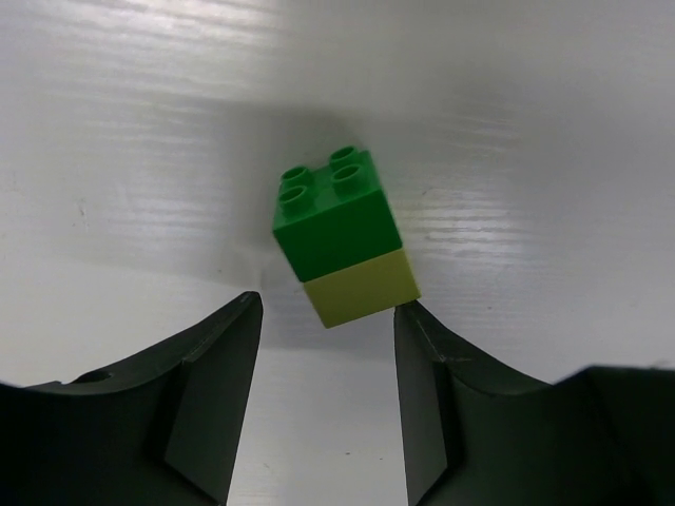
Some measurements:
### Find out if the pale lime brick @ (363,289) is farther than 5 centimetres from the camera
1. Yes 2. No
1

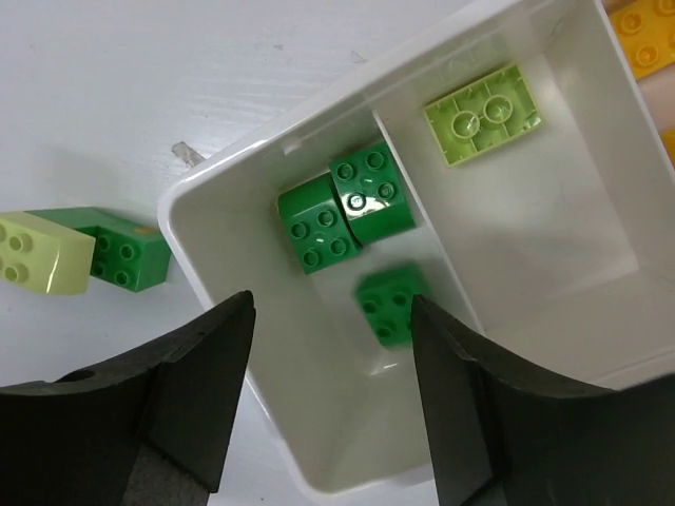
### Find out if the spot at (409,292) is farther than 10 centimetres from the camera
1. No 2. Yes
2

